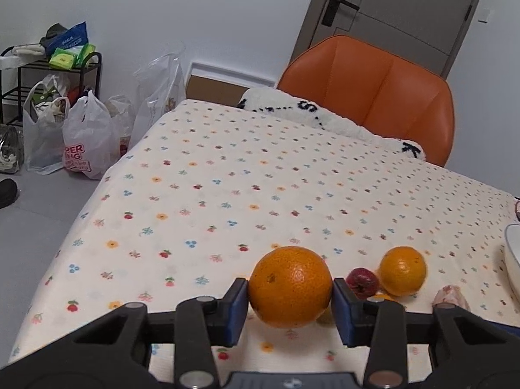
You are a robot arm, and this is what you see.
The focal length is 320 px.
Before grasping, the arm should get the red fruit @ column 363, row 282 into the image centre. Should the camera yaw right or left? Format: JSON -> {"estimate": "right"}
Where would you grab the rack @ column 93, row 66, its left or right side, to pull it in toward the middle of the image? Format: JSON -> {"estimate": "right"}
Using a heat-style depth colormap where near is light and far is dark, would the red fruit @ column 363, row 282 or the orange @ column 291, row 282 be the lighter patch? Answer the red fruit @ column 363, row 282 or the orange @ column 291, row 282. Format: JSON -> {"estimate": "the orange"}
